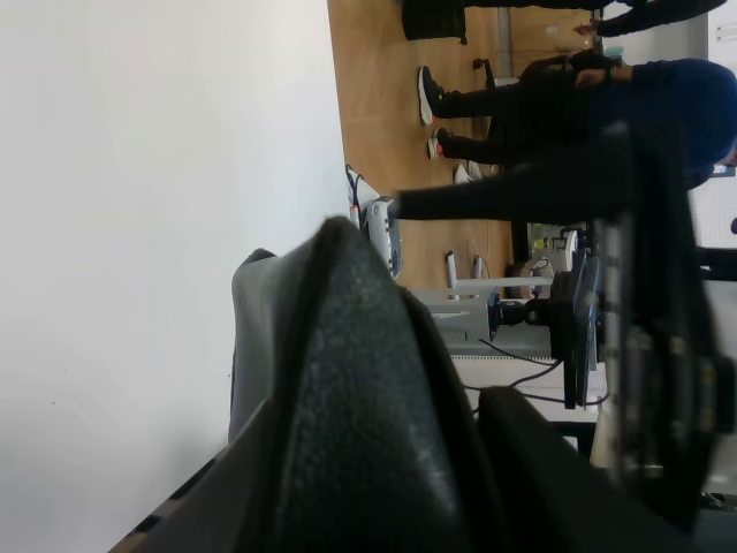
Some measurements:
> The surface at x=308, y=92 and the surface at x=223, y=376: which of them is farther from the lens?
the surface at x=308, y=92
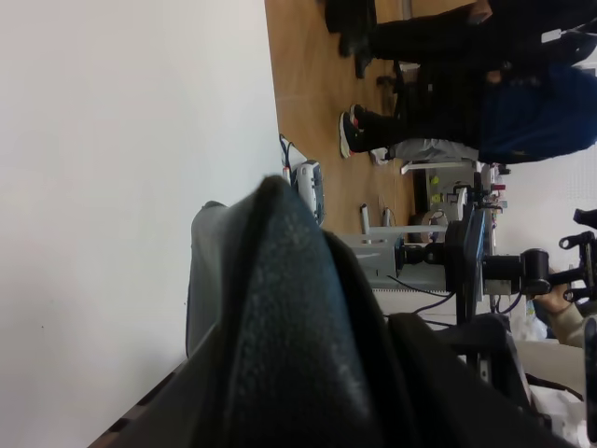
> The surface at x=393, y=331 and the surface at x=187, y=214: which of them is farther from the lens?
the surface at x=187, y=214
